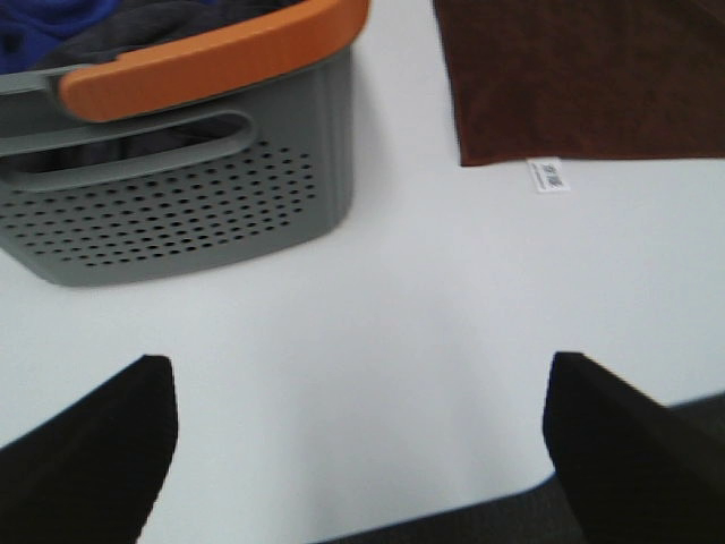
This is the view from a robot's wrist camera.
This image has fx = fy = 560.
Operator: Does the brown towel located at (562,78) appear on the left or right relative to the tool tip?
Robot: The brown towel located at (562,78)? right.
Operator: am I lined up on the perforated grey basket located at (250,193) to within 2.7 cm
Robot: nope
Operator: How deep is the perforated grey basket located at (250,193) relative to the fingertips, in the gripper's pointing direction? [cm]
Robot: Still 21.5 cm.
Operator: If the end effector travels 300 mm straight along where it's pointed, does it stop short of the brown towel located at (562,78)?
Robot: yep
